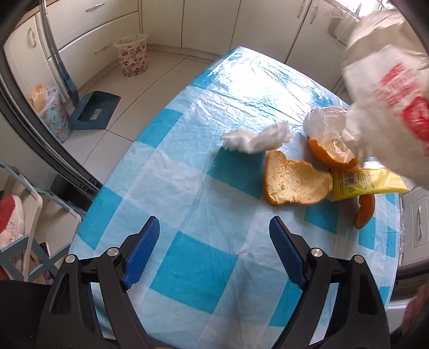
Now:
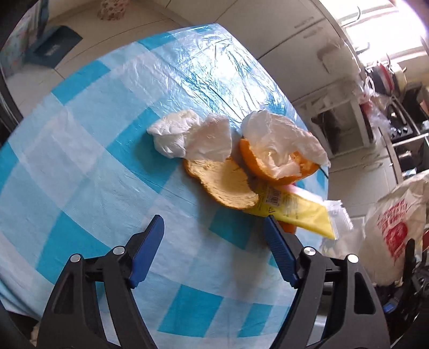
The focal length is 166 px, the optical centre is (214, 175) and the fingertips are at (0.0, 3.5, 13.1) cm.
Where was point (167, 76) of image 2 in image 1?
[230, 106]
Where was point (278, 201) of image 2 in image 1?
[354, 180]
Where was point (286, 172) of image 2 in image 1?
[352, 154]
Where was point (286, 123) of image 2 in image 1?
[336, 111]
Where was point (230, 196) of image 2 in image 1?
[313, 190]
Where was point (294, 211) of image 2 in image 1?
[370, 182]
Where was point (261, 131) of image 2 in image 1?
[320, 127]
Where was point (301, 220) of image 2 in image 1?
[377, 187]
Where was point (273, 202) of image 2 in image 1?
[351, 182]
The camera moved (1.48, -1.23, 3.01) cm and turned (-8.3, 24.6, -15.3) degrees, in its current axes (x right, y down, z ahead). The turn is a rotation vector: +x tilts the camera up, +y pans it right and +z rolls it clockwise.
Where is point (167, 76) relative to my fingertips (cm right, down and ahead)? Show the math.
Match in image 1: (230, 106)
Lens distortion: too large to triangulate
Depth by eye ≈ 14.4 cm
Right of the camera ≈ -4.8 cm
Down from the camera ≈ -10.2 cm
Offset = (right, down, depth) − fingertips = (-4.8, -10.2, 14.4) − (0.0, 3.5, 13.1) = (-4.8, -13.7, 1.3) cm
Would closing now pinch that exact spot? no
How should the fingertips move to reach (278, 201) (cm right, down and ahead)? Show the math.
Match in image 1: (354, 180)
Lens distortion: too large to triangulate
Depth by eye ≈ 16.8 cm
Right of the camera ≈ 6.9 cm
Down from the camera ≈ 2.8 cm
Offset = (right, down, depth) − fingertips = (6.9, 2.8, 16.8) − (0.0, 3.5, 13.1) = (6.9, -0.7, 3.7) cm
Would closing now pinch that exact spot? no
